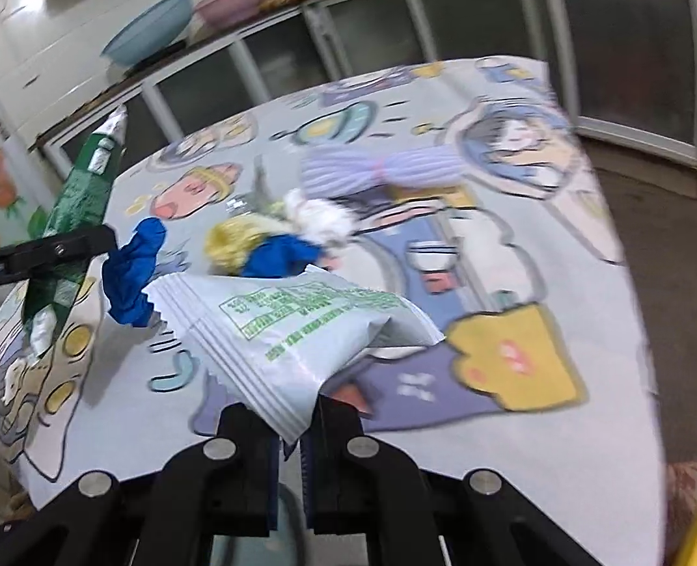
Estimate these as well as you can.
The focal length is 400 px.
[request] From where the camera stands, is the point at (202, 334) or the point at (390, 244) closer?
(A) the point at (202, 334) (B) the point at (390, 244)
[reply] A
[request] distance camera the point at (161, 464)
(A) 0.040 m (B) 0.124 m (C) 0.070 m (D) 0.218 m
[reply] D
[request] Need to know the nearer one: the point at (28, 200) or the point at (366, 231).
(A) the point at (28, 200) (B) the point at (366, 231)
[reply] B
[request] From the camera's point of view, which is nearer: the point at (10, 124) or the point at (467, 211)?
(A) the point at (10, 124) (B) the point at (467, 211)
[reply] B
[request] What distance separates the point at (202, 334) from the point at (366, 231)?
(A) 0.469 m (B) 0.264 m
[reply] B
